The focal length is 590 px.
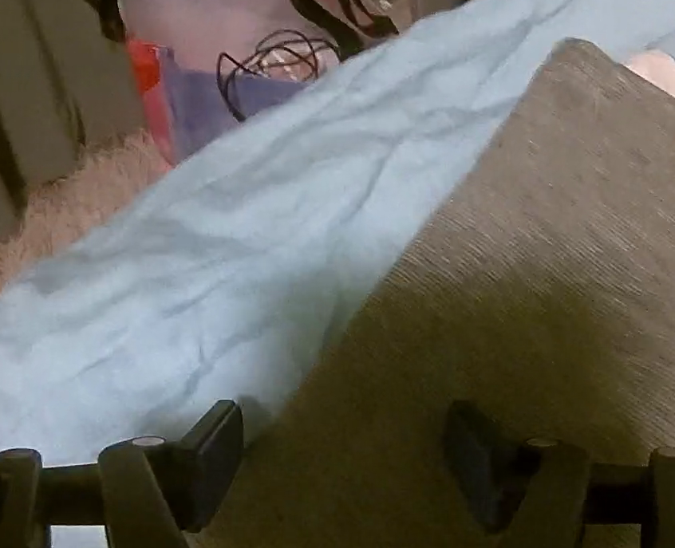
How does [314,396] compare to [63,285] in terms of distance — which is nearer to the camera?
[314,396]

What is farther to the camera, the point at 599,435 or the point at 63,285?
the point at 63,285

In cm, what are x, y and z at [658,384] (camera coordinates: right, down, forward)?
(8.1, 2.8, 13.1)

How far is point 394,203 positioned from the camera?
17.9 cm

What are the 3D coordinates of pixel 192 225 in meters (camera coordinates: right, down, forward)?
(-0.048, -0.016, 0.190)

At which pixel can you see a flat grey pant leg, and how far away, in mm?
[655,293], 143 mm

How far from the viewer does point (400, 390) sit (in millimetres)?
145

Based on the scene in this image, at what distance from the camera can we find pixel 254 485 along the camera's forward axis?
0.459ft

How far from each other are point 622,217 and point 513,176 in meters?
0.036

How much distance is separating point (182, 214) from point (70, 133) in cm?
90.5

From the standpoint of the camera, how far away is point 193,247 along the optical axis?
18.5 cm

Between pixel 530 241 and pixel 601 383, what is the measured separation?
4.6 centimetres

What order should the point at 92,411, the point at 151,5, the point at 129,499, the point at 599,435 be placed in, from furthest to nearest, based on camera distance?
the point at 151,5
the point at 92,411
the point at 599,435
the point at 129,499

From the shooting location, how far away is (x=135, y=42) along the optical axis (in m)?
0.706

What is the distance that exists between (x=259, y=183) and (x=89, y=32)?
0.864 meters

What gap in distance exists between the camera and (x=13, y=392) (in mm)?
169

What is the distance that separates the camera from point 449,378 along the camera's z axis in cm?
14.3

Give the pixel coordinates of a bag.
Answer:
(216, 14)

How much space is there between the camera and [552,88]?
189 mm
